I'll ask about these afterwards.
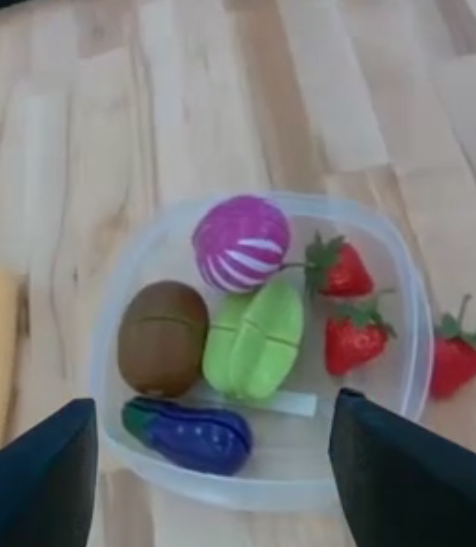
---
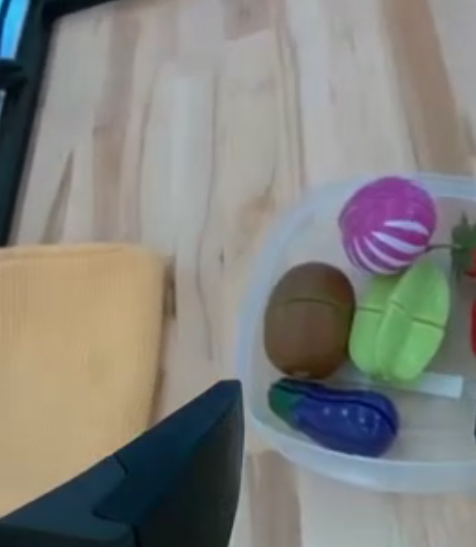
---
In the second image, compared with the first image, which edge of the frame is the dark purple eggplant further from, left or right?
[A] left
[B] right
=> [A]
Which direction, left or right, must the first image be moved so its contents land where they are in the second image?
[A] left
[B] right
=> [B]
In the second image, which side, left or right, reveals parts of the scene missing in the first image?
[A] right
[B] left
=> [B]
